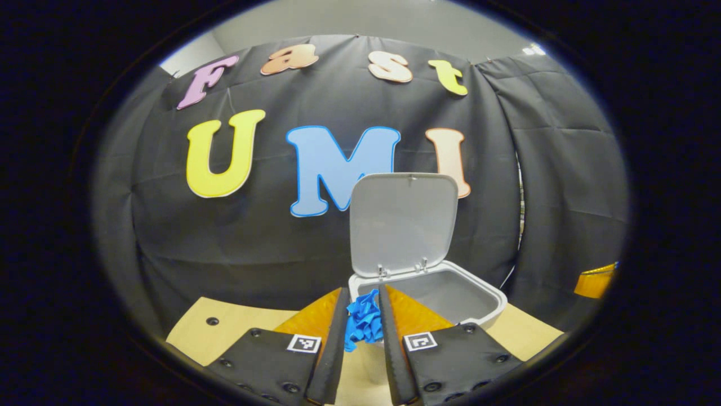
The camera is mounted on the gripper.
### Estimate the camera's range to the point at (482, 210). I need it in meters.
0.628m

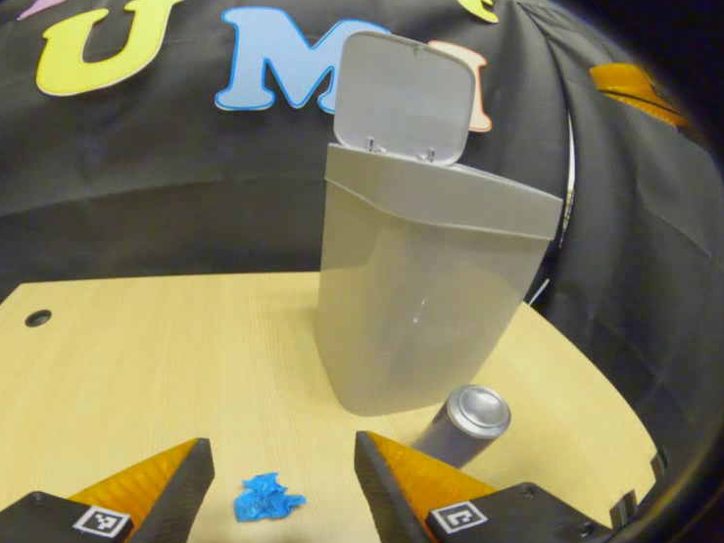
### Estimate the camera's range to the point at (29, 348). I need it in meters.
0.251m

